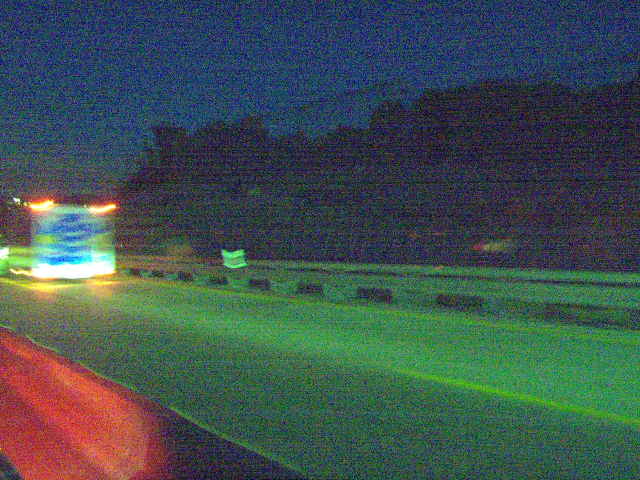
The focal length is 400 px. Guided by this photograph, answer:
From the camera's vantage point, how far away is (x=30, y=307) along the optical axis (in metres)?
9.17

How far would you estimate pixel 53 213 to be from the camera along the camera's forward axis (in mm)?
12722

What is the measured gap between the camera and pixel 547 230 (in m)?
48.9

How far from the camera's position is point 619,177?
64.0m

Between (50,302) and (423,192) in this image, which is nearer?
(50,302)

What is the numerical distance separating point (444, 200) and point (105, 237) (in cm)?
6174

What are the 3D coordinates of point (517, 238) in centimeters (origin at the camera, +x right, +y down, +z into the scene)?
(2362, -22, 4954)

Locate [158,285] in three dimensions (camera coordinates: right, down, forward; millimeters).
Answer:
(-5960, 1622, 14336)

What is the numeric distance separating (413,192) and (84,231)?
64034mm

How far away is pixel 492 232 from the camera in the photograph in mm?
50745

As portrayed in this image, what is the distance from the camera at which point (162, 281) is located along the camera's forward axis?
14989 millimetres

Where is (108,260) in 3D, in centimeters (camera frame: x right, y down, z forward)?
(-737, 70, 1346)

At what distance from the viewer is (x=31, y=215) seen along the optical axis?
14163 millimetres

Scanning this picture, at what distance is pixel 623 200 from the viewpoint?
54.0 metres

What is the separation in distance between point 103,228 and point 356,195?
63.2m

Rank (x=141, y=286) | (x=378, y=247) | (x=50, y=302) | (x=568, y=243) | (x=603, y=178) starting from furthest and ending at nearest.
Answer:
(x=603, y=178), (x=378, y=247), (x=568, y=243), (x=141, y=286), (x=50, y=302)

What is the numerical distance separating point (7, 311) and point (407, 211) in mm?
56736

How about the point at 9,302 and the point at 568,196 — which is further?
the point at 568,196

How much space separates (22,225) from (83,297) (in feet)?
21.3

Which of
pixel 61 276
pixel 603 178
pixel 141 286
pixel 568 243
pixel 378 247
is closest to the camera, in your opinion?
pixel 61 276

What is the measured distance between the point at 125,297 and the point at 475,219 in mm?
51177

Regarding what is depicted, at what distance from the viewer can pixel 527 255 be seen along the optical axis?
4854cm

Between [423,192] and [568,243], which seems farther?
[423,192]
